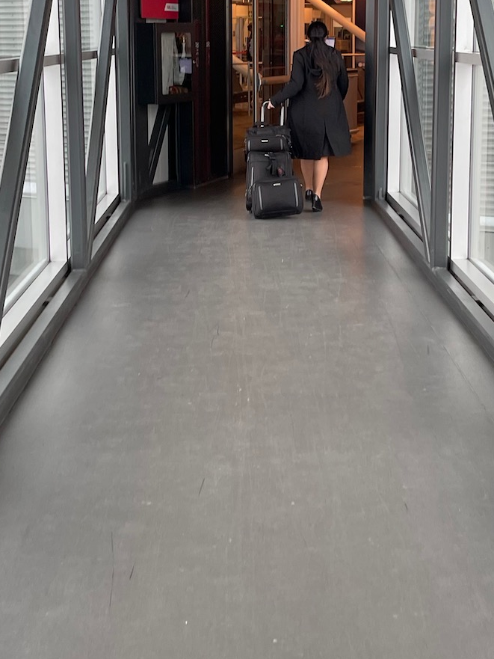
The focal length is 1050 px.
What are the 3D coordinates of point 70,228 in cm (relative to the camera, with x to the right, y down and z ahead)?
(-112, -64, 661)

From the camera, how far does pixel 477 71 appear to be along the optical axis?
604 centimetres

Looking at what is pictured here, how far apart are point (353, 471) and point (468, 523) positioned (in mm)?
533

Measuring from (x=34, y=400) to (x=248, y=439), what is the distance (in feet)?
3.40

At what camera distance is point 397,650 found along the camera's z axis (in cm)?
276

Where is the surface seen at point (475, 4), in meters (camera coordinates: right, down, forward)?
(1.11, -1.57, 4.92)

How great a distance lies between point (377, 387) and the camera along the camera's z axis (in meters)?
4.72

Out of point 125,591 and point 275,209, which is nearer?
point 125,591

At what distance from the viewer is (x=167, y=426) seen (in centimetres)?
428

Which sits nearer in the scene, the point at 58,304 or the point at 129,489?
the point at 129,489

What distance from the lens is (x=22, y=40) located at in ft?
18.3

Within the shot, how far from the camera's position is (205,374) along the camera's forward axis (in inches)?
194

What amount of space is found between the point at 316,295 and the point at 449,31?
1769mm

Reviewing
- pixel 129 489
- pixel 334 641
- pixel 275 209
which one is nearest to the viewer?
pixel 334 641

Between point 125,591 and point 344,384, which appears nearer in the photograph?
point 125,591

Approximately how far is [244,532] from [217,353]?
191 cm

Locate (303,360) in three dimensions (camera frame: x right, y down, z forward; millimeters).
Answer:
(274, 140, 5121)

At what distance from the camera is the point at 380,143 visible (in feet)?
30.6

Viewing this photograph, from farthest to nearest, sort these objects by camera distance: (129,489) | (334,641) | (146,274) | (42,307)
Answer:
(146,274), (42,307), (129,489), (334,641)

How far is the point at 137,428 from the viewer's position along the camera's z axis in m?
4.26

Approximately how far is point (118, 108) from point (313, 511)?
20.5ft

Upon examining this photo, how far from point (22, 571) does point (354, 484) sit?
1195 mm

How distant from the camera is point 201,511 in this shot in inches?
139
